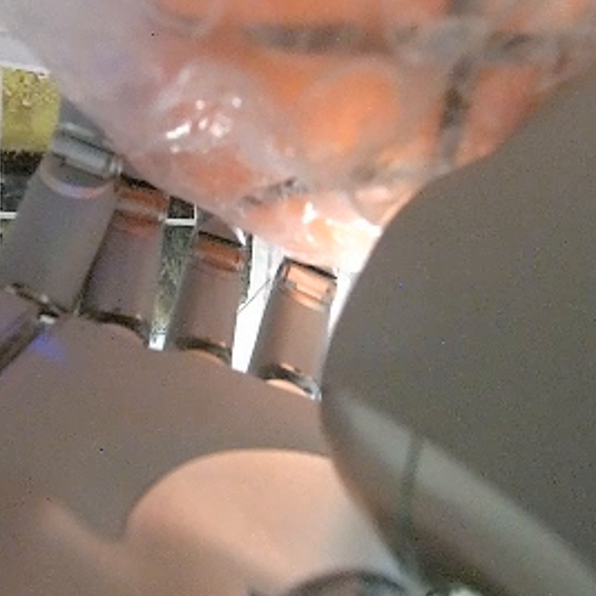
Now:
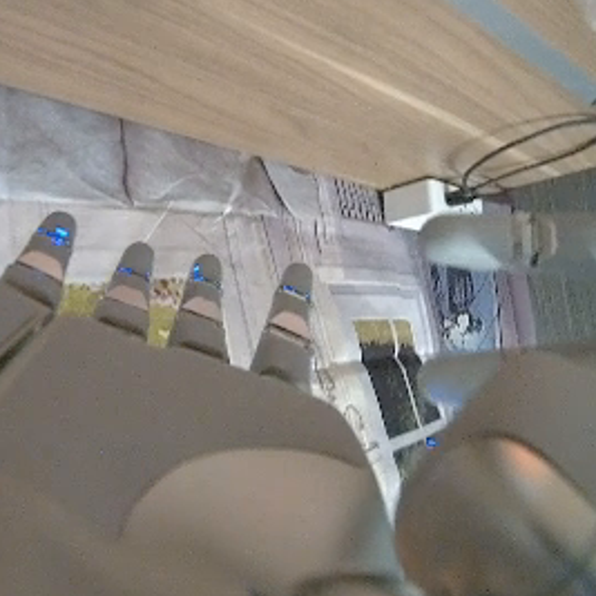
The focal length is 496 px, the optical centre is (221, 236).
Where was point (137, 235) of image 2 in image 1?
hidden
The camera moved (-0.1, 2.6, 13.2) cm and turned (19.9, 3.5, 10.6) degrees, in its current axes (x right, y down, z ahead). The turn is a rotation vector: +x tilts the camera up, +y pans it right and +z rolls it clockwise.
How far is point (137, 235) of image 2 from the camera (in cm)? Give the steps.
In image 1: hidden, so can't triangulate
Depth by eye ≈ 42.0 cm
